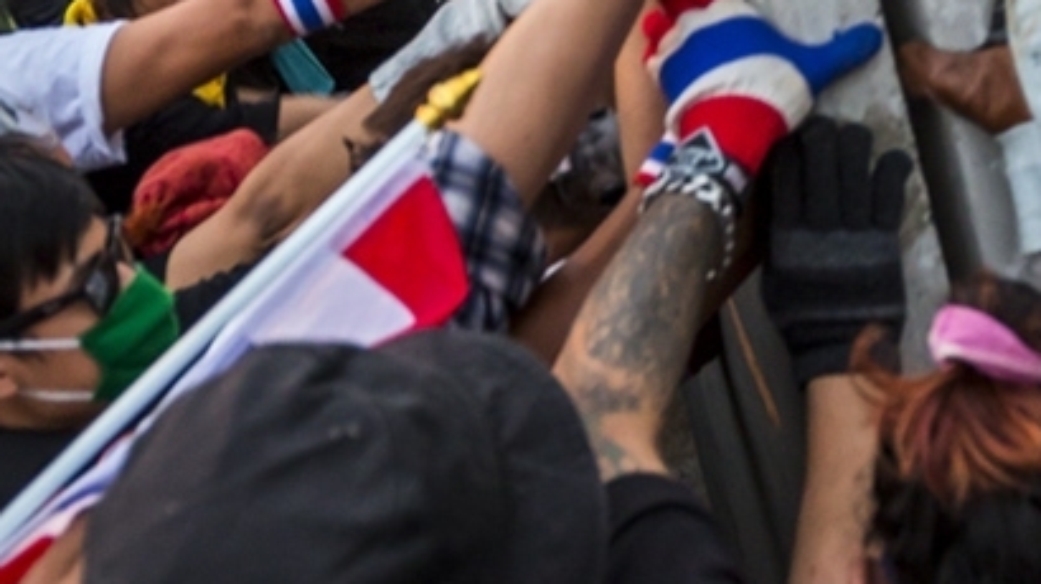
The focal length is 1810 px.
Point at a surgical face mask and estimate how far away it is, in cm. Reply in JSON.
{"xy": [115, 341], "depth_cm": 120.7}
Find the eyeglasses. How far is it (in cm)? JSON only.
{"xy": [77, 295], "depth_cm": 118.5}
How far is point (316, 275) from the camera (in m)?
1.063
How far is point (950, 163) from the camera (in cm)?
120.8
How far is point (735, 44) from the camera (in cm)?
113.3
